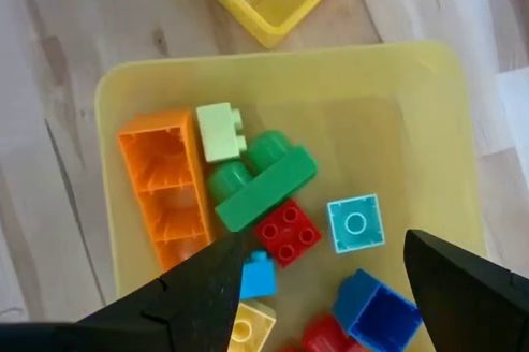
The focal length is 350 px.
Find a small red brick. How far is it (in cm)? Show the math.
Location: (287, 230)
Edges: (267, 248), (307, 217)
Apparent size = √((307 − 267)² + (248 − 217)²) = 51 px
Real size ≈ 3.1 cm
Depth = focal length × real size / apparent size = 350 × 3.1 / 51 = 21.3 cm
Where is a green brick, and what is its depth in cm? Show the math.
Location: (265, 185)
Edges: (224, 225), (311, 155)
Apparent size = √((311 − 224)² + (225 − 155)²) = 112 px
Real size ≈ 6.4 cm
Depth = focal length × real size / apparent size = 350 × 6.4 / 112 = 20.0 cm
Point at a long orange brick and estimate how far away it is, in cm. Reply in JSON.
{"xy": [158, 184], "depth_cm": 18.3}
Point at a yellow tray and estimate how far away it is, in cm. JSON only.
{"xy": [442, 64], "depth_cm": 19.4}
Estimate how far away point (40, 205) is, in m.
0.22
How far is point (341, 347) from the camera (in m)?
0.21
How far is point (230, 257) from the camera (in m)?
0.09
